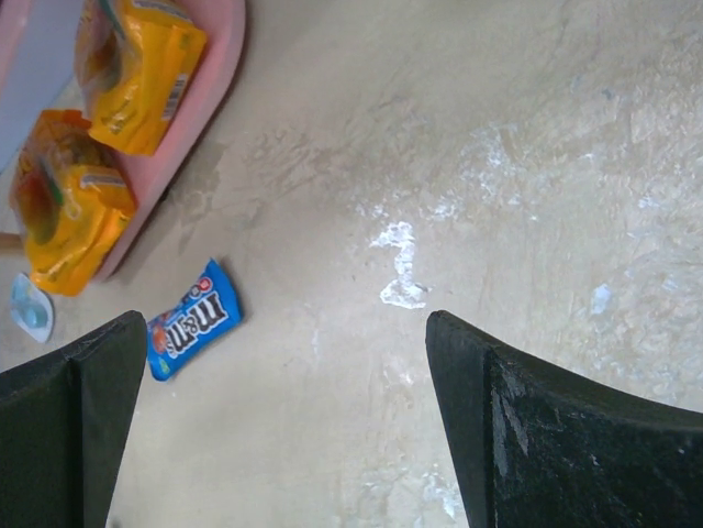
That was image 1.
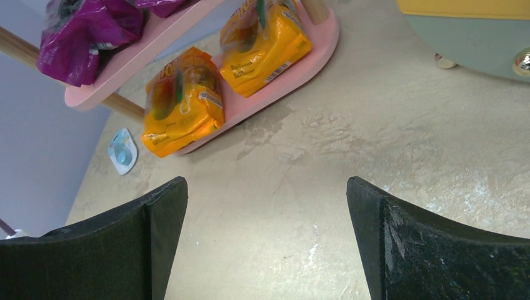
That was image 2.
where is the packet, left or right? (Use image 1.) left
